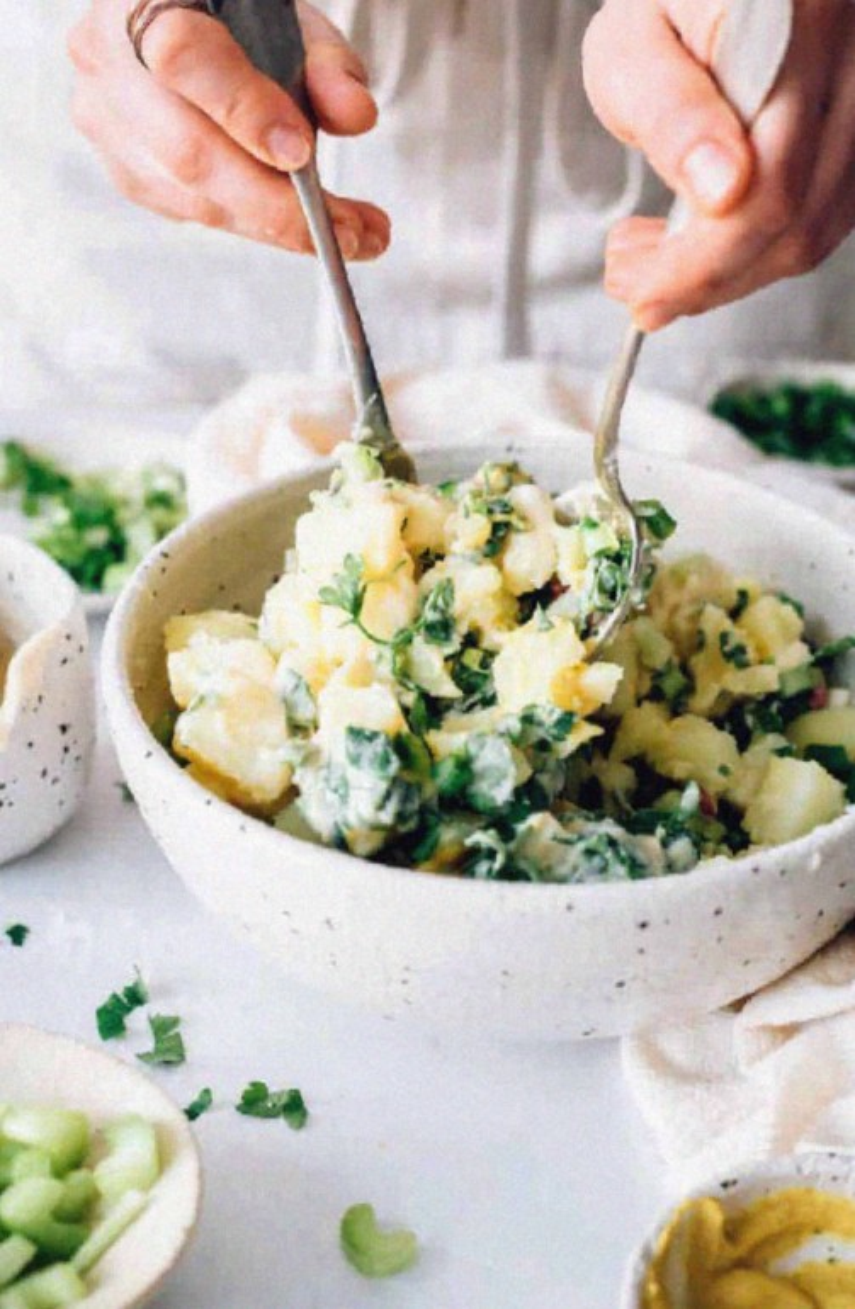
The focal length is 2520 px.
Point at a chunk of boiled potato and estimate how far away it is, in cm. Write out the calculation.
Position in the image: (551, 672)
Edges: (497, 660), (617, 684)
Span in pixels = √((617 − 497)² + (684 − 660)²) = 122 px
Real span ≈ 3.6 cm
Depth = focal length × real span / span in pixels = 2520 × 3.6 / 122 = 74.4 cm
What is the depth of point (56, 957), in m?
0.80
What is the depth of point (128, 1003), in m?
0.78
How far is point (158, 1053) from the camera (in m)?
0.76
